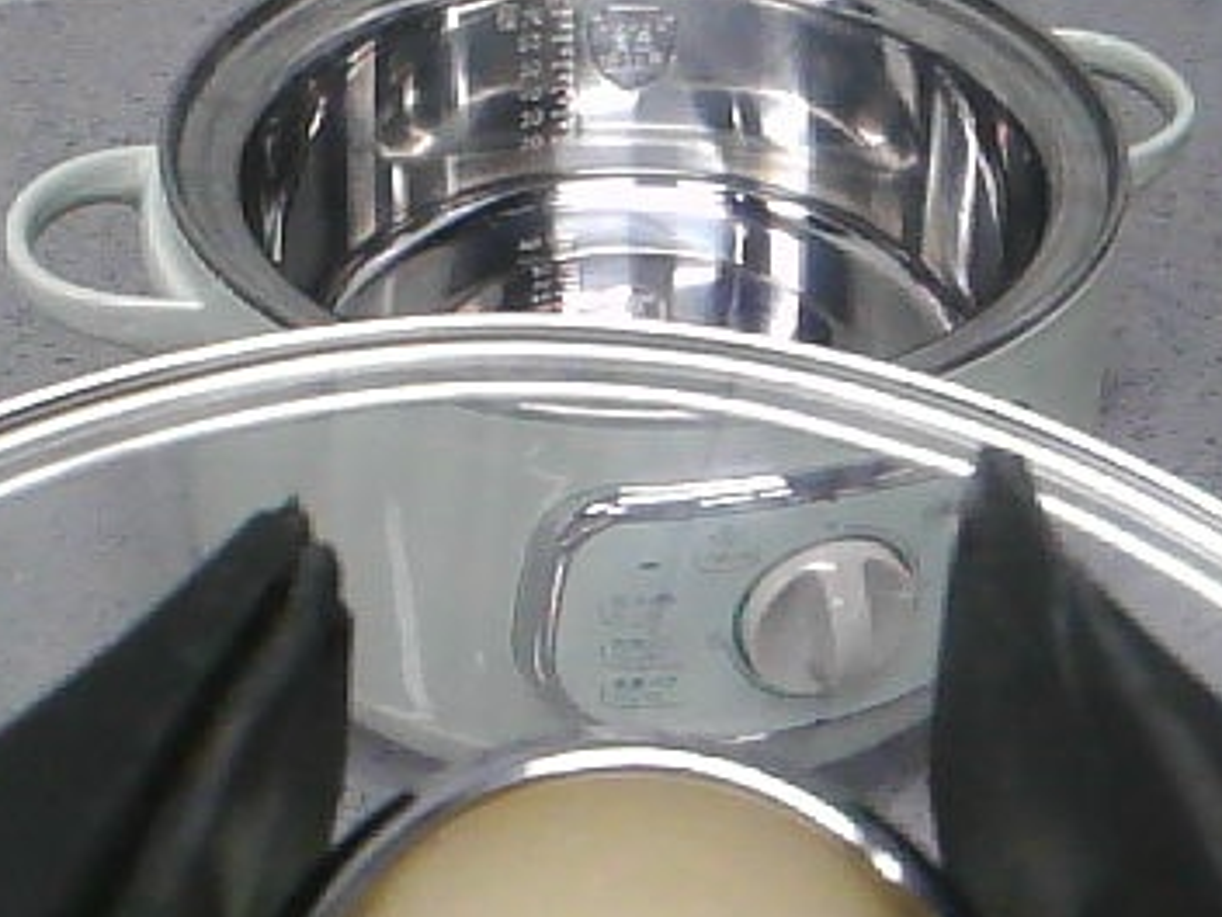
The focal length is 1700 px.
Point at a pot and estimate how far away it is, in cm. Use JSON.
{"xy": [689, 116], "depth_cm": 52.9}
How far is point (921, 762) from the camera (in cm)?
36.1
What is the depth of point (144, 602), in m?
0.38
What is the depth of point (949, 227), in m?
0.48
